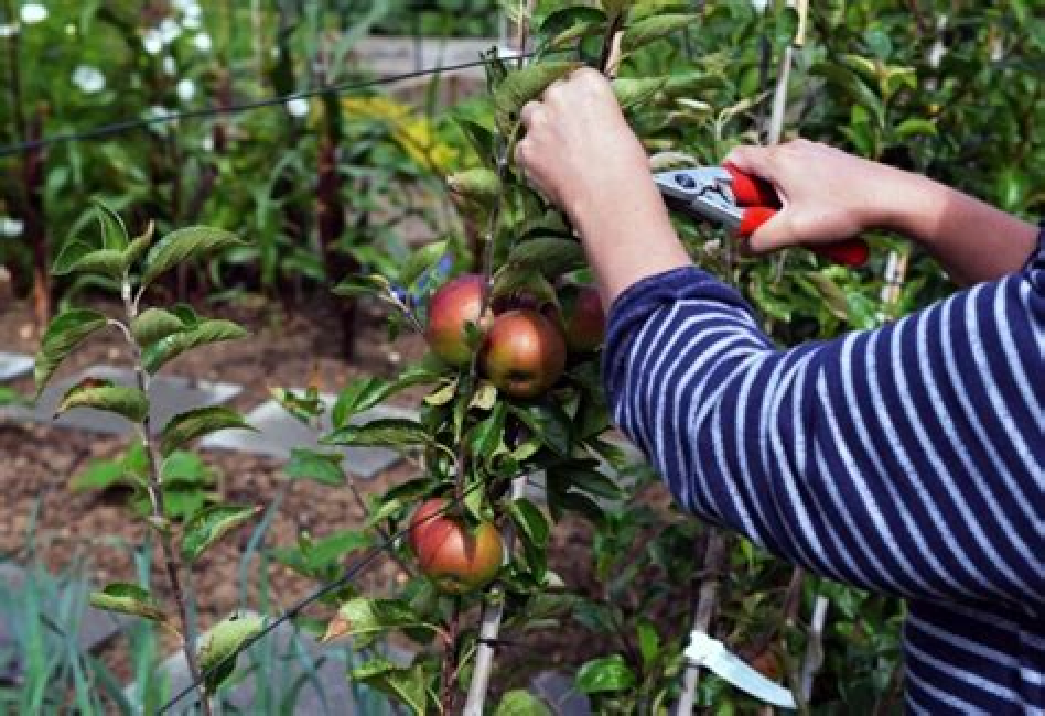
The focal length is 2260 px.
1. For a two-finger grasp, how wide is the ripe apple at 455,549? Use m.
roughly 0.08 m
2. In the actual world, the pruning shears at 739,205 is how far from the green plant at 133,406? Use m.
roughly 0.51 m
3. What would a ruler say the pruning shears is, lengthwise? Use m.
roughly 0.18 m
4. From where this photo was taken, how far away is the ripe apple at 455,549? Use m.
roughly 1.83 m
